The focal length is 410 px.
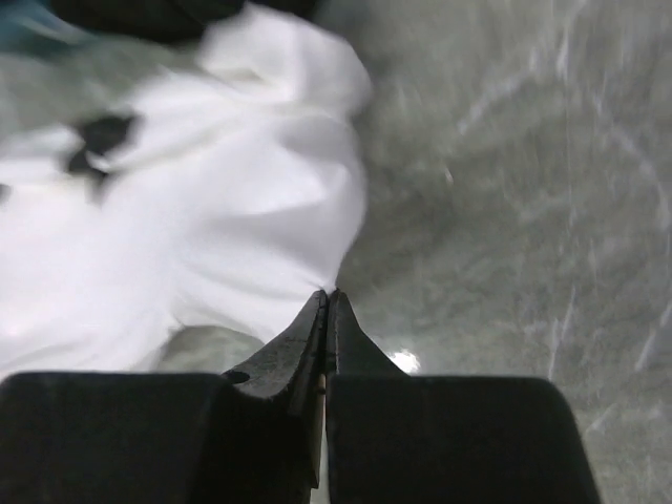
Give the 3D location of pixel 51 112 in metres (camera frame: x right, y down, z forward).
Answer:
(-0.267, -0.125, 0.372)

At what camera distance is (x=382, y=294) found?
0.924ft

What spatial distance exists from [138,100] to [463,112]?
0.747ft

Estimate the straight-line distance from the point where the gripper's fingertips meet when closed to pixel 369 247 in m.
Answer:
0.137

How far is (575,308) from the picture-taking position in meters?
0.244

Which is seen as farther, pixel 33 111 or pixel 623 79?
pixel 33 111

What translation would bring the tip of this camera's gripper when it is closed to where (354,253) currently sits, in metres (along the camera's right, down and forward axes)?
(0.012, -0.016, 0.137)

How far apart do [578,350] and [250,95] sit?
0.251 meters

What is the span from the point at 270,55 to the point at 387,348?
0.197 meters

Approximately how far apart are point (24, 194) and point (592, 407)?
0.478m

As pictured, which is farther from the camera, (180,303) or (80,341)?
(80,341)

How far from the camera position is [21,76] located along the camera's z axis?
38.1 cm

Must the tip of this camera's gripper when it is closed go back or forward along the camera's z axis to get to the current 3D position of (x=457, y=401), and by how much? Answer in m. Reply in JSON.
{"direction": "back", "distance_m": 0.117}

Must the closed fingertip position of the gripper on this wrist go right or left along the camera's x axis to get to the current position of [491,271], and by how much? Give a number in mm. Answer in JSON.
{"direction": "right", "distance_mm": 98}

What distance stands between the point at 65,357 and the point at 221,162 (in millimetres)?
233

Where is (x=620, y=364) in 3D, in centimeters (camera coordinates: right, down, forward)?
(16.1, 6.7, 23.8)

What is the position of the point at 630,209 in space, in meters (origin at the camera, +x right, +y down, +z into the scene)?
(0.162, -0.023, 0.231)

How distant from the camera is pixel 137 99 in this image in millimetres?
296

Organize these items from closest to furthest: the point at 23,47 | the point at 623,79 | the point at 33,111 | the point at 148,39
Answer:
the point at 623,79
the point at 148,39
the point at 23,47
the point at 33,111

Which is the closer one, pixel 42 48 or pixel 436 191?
pixel 436 191

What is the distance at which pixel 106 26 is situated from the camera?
26.0cm

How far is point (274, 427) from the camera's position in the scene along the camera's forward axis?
0.165 ft

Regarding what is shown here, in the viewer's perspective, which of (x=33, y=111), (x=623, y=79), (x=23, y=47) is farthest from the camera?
(x=33, y=111)

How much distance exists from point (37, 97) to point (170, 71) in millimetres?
153

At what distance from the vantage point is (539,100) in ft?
0.797

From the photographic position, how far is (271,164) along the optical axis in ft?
0.870

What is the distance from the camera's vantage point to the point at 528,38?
24.2cm
